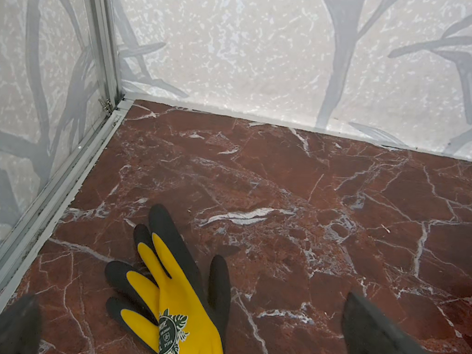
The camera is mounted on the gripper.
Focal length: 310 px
How big is the gap between the gripper tips and the glove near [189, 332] (centimeters)? Return JSON.
=> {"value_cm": 20}
